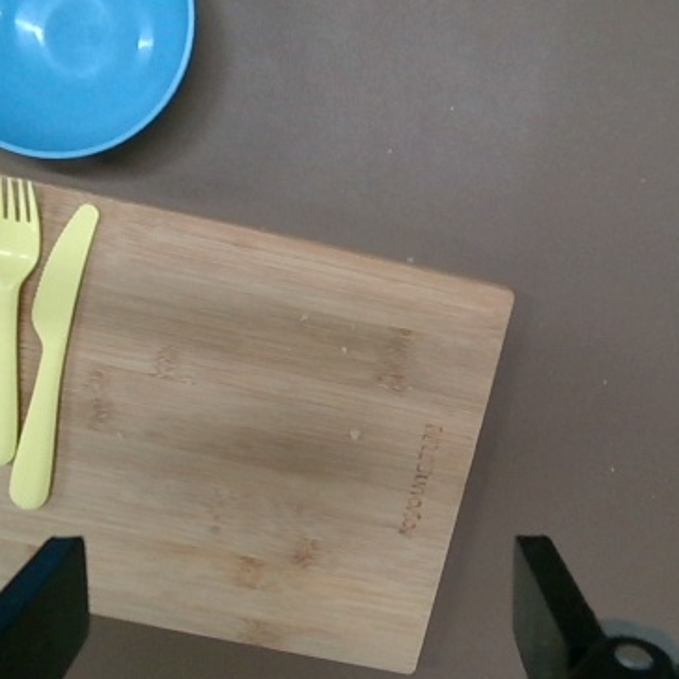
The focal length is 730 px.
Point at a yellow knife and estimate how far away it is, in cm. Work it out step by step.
Position in the image: (56, 290)
Endpoints: (22, 506), (73, 216)
Span in pixels = sqrt((73 - 22)^2 + (506 - 216)^2) = 294 px
True span: about 16.5 cm
Distance = focal length * true span / span in pixels = 730 * 16.5 / 294 = 41.0 cm
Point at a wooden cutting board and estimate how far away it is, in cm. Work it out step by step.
Position in the image: (273, 409)
Endpoints: (141, 623), (221, 224)
Span in pixels = sqrt((221 - 141)^2 + (623 - 224)^2) = 407 px
True span: about 23.7 cm
Distance = focal length * true span / span in pixels = 730 * 23.7 / 407 = 42.5 cm
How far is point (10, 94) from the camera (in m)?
0.366
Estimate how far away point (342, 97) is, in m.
0.398
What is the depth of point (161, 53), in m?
0.369
